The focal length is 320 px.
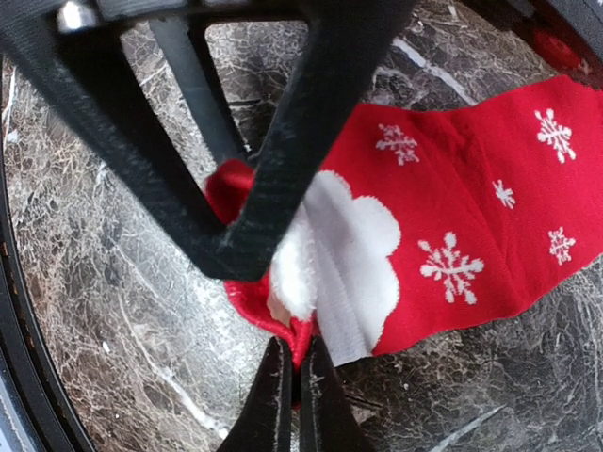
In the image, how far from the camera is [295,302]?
7.3 cm

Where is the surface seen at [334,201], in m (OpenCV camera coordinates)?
(0.015, -0.009, 0.112)

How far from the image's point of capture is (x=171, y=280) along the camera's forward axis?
0.120 meters

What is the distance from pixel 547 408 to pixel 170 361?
0.163m

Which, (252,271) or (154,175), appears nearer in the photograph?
(154,175)

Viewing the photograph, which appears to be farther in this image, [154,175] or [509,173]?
[509,173]

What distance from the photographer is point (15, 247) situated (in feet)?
0.437

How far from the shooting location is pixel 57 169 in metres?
0.134

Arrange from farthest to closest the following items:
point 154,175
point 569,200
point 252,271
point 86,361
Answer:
1. point 86,361
2. point 569,200
3. point 252,271
4. point 154,175

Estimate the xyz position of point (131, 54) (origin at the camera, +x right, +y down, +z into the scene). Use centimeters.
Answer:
(-8.3, -9.0, 13.7)

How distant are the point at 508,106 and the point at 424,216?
0.062 meters

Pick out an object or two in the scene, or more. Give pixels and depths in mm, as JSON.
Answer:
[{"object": "red snowflake sock", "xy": [452, 217], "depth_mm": 101}]

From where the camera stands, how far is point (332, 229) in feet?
0.363

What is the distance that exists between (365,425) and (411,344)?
1.43 inches

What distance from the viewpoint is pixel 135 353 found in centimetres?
11.8

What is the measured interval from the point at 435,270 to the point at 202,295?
8.6 cm

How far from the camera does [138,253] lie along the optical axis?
0.123 metres

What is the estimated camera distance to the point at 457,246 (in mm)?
101
